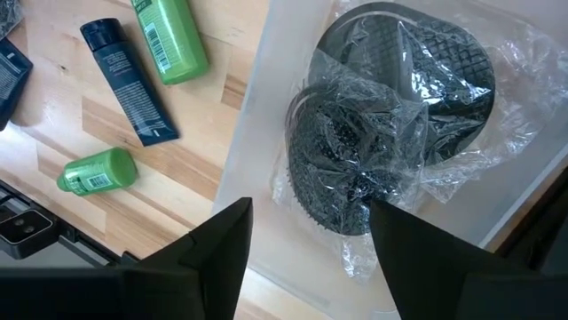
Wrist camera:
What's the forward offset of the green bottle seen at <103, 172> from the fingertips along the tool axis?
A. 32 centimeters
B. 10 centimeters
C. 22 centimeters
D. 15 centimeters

D

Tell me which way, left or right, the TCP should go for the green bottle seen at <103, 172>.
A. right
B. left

B

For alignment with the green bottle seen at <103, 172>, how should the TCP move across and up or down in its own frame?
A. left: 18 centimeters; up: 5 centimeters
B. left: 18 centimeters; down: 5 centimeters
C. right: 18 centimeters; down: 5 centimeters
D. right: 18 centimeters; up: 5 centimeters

B

